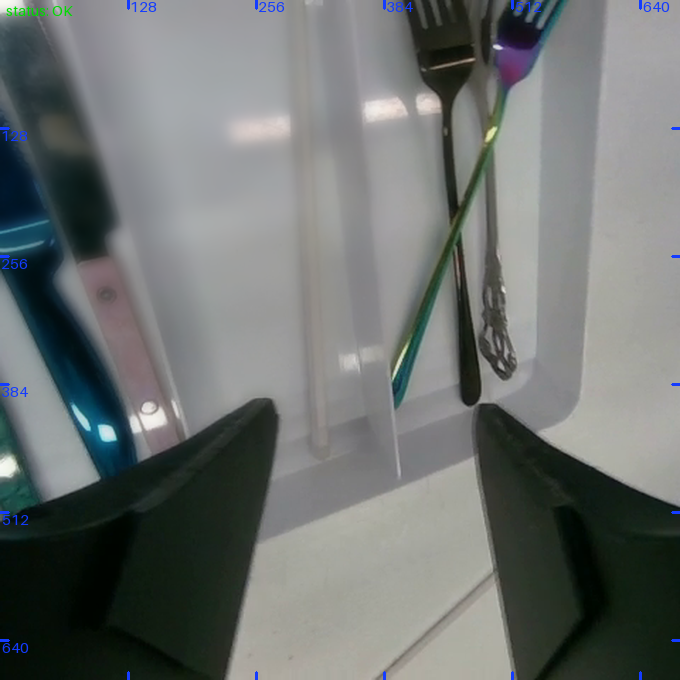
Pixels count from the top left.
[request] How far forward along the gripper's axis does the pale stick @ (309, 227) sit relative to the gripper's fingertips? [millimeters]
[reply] roughly 94 millimetres
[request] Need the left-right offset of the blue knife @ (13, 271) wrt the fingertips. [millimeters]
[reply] 118 millimetres to the left
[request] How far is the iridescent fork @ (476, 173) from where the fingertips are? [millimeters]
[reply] roughly 126 millimetres
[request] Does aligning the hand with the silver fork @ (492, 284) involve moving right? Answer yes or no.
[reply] yes
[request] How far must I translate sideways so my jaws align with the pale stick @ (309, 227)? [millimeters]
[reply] 29 millimetres to the left
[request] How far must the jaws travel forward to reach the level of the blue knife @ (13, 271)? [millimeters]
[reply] roughly 49 millimetres
